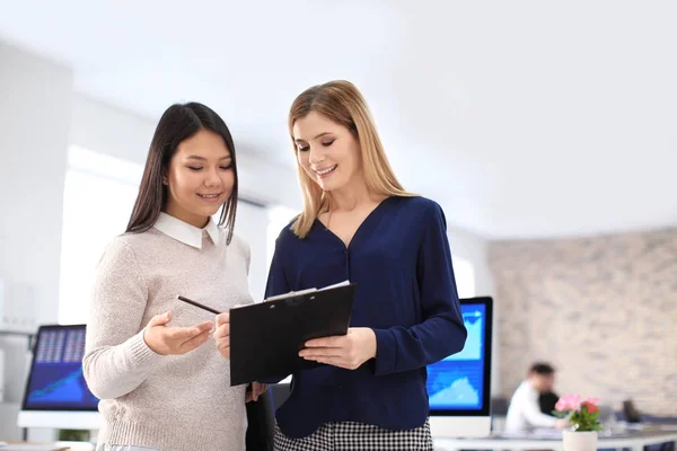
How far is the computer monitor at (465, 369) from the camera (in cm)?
223.2
